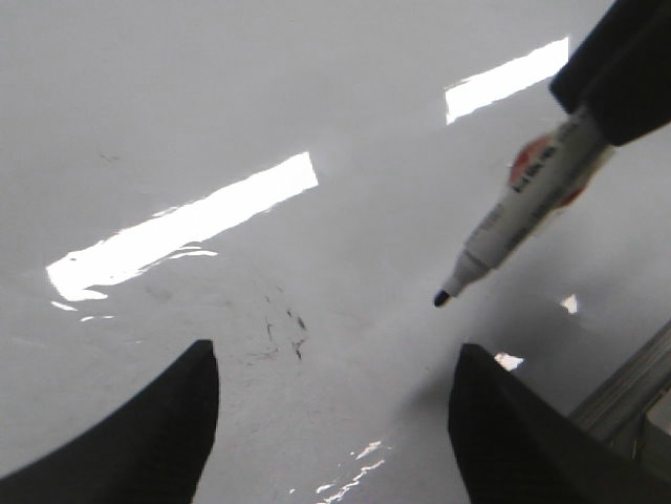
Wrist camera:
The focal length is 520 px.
fingertip-to-marker at [560, 167] lateral offset: Right by 8 centimetres
gripper approach distance the marker at [560, 167]: 7 centimetres
Aim at the marker at [560, 167] image vertical direction: Up
